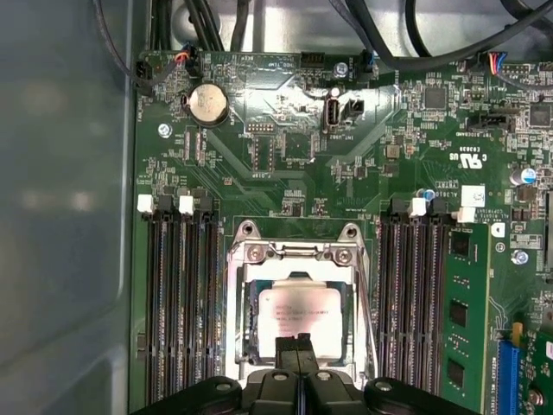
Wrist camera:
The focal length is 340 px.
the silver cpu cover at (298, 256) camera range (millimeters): 180
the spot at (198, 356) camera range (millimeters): 183
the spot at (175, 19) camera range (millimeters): 201
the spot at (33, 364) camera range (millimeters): 114
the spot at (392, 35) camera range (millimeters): 199
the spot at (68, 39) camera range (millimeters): 128
